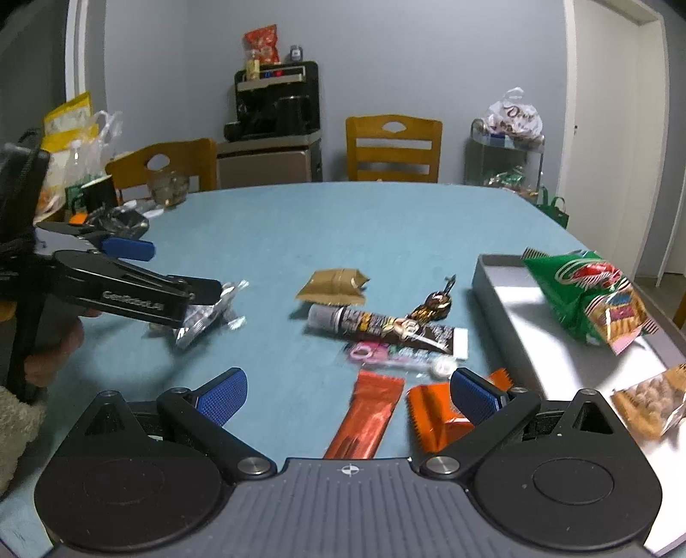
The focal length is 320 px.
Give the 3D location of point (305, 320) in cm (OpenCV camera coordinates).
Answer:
(-4.1, 2.4, 29.2)

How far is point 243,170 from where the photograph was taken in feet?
3.909

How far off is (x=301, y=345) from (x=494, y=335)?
16.7 cm

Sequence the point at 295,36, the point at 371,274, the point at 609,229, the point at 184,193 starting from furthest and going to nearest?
the point at 609,229 → the point at 295,36 → the point at 184,193 → the point at 371,274

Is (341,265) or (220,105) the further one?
(220,105)

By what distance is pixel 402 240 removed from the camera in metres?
0.438

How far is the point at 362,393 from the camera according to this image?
207 mm

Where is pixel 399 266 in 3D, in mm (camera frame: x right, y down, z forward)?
(59, -32, 373)

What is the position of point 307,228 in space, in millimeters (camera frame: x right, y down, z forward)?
(-65, -102, 486)

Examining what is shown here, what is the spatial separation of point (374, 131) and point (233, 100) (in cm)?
77.4

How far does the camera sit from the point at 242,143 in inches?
45.37

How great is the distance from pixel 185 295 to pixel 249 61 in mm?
1486

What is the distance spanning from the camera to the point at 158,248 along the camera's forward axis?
0.459 m

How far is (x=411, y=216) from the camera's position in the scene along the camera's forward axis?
521 mm

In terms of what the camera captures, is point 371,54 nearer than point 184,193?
No

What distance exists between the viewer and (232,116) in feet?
4.634

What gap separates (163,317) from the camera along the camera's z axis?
0.536 feet

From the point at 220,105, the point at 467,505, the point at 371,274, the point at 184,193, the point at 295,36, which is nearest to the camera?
the point at 467,505

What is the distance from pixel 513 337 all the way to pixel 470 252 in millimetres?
211

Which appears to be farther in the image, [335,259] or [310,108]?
[310,108]

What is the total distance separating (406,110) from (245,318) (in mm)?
1452

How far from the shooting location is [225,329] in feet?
0.924

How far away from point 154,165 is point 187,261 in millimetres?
719
